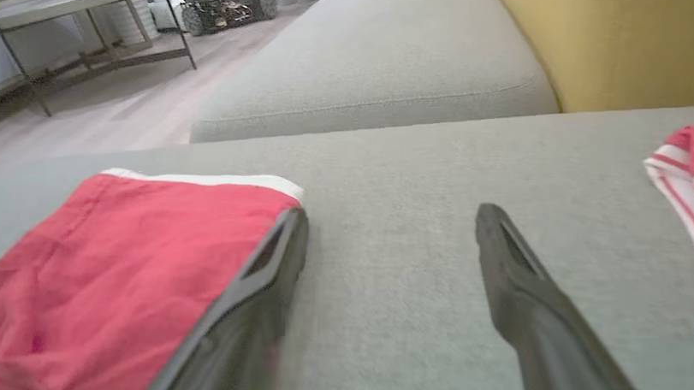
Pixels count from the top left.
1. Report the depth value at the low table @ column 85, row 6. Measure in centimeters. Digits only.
192
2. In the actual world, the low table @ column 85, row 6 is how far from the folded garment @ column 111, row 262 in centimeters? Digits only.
216
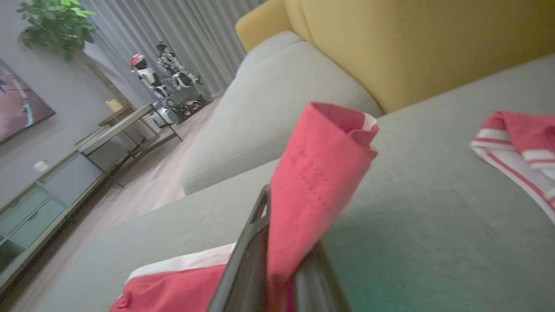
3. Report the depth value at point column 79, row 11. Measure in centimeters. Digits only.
234
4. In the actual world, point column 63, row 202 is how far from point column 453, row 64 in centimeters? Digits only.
262
